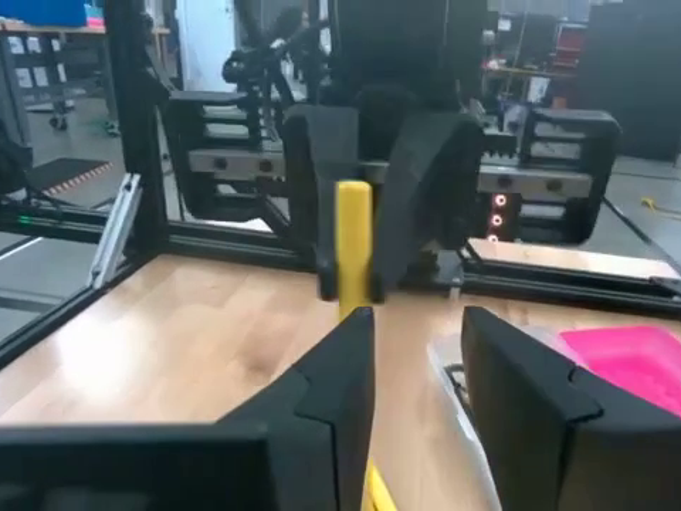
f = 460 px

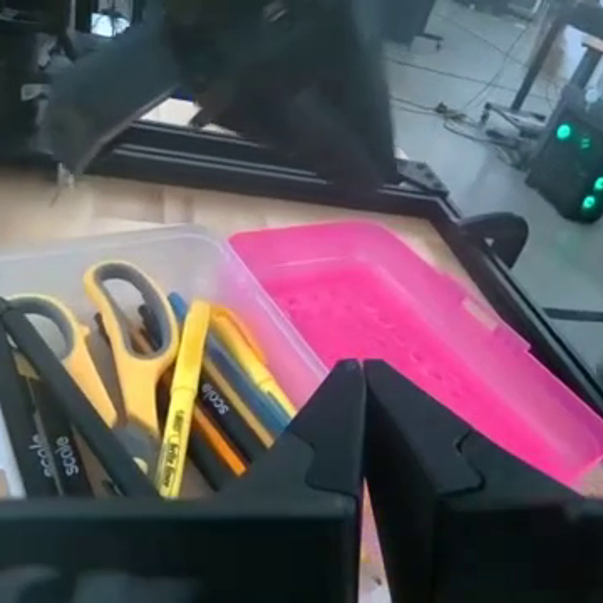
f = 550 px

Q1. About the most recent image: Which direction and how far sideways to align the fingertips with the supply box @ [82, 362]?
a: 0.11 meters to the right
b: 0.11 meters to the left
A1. b

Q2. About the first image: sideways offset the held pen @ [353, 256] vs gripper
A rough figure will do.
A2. 0.02 meters to the left

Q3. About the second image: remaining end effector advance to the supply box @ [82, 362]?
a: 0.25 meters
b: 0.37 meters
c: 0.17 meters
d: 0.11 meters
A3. d

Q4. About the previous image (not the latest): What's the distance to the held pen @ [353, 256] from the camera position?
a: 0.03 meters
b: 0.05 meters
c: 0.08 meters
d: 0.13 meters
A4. d

